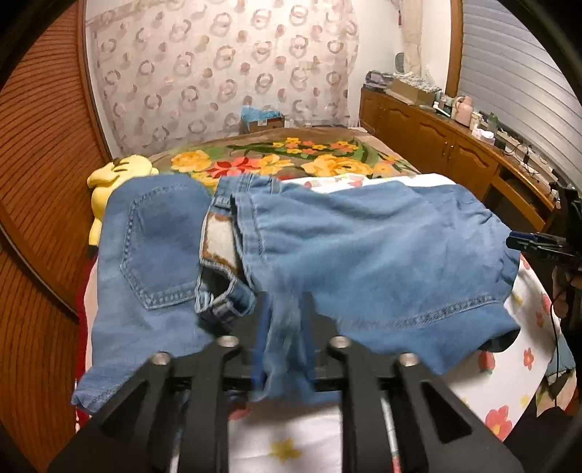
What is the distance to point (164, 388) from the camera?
5.3 cm

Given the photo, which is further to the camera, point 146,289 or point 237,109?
point 237,109

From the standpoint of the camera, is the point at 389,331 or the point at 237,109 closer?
the point at 389,331

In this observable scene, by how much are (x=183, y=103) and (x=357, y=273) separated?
6.241 feet

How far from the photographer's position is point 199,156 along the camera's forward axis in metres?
1.008

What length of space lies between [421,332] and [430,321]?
0.013 m

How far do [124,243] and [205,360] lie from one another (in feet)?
0.670

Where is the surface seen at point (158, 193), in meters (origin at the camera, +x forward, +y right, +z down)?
(0.222, -0.143, -0.059)

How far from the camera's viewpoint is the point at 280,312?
0.154m

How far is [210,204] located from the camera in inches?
9.24

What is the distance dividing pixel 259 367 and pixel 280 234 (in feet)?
0.466

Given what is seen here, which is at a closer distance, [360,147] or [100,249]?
[100,249]

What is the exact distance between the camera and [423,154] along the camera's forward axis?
4.404 feet

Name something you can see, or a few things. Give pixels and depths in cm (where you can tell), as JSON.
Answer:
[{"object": "white flower-printed sheet", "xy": [501, 378]}, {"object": "cluttered wooden cabinet", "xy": [436, 134], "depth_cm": 115.9}, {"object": "patterned curtain", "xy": [218, 65], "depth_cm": 128.1}, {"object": "blue denim pants", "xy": [363, 250], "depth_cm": 20.7}, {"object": "flowered blanket", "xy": [291, 160], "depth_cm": 98.9}, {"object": "white flowered sheet", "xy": [483, 385]}]

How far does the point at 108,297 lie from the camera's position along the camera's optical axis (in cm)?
16.7

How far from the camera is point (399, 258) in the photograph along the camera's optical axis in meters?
0.200

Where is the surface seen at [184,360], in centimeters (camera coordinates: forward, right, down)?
(7.0, -3.7, 4.3)

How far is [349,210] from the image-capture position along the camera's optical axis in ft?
0.855
